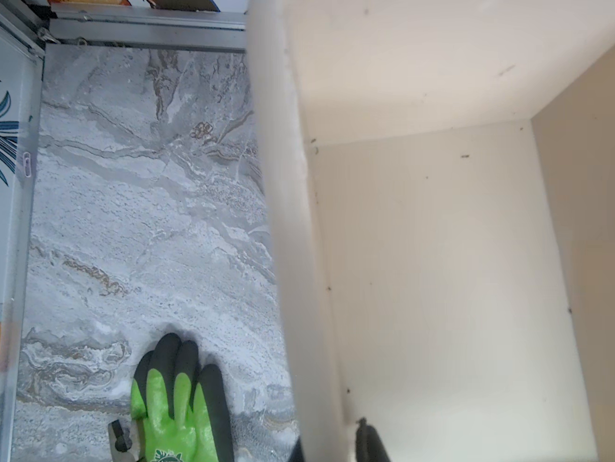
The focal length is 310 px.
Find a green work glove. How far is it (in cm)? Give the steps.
Location: (180, 409)
Edge pixels: (144, 457), (232, 440)
Size in the image = √((232 - 144)² + (457 - 440)²) = 90 px
True size ≈ 8.4 cm
Distance = focal length · true size / size in the image = 310 · 8.4 / 90 = 28.9 cm
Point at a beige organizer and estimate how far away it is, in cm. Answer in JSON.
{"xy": [530, 256], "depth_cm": 15.7}
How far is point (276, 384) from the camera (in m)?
0.33
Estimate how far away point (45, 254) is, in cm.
32.4
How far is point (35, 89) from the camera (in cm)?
35.2
